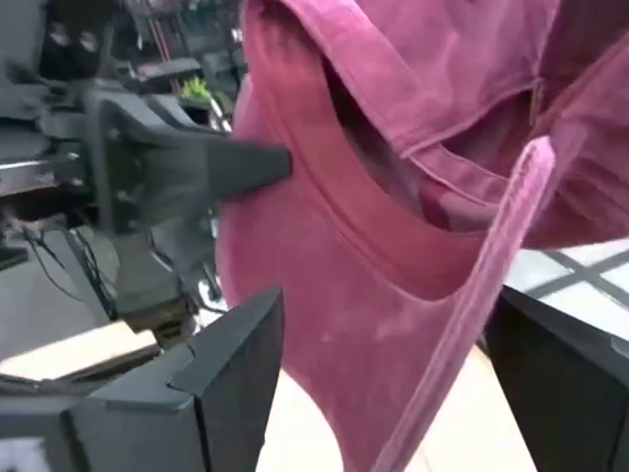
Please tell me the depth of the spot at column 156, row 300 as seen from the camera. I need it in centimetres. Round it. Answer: 53 centimetres
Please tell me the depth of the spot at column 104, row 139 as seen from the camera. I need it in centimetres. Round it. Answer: 17 centimetres
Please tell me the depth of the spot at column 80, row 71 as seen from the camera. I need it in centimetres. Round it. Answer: 20 centimetres
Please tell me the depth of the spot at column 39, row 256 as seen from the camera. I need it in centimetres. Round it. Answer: 165 centimetres
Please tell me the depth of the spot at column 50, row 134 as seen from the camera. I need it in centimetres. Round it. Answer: 17 centimetres
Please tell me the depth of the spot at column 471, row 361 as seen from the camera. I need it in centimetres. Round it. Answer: 52 centimetres
